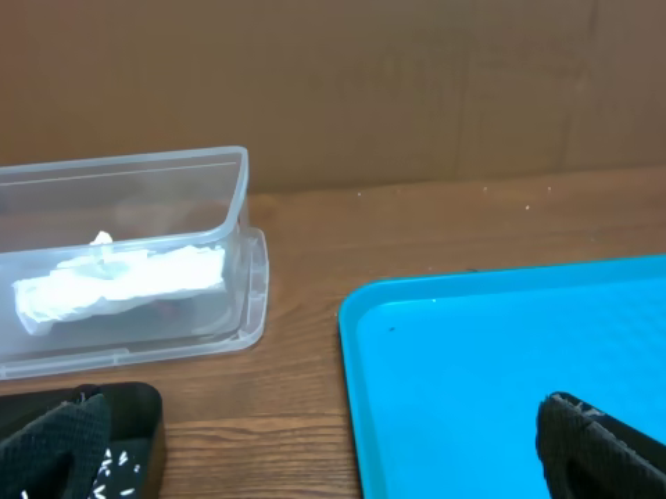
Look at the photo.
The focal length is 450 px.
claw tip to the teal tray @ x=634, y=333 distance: 334 mm
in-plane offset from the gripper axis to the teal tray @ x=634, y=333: 231 mm to the right, then 130 mm down
